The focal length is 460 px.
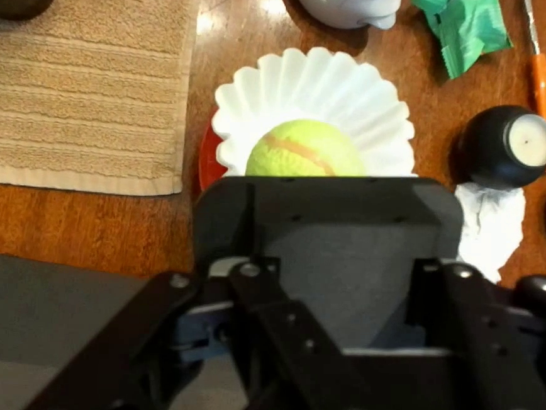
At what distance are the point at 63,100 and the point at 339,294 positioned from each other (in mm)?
267

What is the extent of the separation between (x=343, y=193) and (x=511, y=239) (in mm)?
300

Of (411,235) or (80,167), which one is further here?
(80,167)

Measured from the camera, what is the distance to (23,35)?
31.5 cm

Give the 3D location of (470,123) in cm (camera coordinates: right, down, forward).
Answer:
(15.8, -6.6, 38.2)

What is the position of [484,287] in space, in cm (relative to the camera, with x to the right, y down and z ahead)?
(5.4, 2.1, 12.2)

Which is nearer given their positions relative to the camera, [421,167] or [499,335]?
[499,335]

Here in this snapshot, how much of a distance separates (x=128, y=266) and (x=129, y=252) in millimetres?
10

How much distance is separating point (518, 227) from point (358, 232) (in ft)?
1.058

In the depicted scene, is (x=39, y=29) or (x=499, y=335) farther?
(x=39, y=29)

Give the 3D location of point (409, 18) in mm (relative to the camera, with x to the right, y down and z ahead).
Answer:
(117, -161, 404)

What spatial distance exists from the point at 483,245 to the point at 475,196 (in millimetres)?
43

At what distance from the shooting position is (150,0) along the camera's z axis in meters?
0.334

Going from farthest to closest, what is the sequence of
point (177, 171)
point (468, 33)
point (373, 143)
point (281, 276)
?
point (468, 33) → point (177, 171) → point (373, 143) → point (281, 276)

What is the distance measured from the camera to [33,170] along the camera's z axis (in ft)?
1.024

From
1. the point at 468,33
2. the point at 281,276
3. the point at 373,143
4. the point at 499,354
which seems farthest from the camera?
the point at 468,33

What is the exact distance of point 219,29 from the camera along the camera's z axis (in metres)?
0.357

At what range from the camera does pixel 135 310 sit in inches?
4.10

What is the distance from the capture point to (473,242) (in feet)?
1.247

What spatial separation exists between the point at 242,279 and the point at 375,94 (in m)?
0.221

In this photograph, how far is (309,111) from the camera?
0.975ft

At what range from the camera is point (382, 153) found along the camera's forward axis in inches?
12.11

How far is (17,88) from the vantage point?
0.312 meters
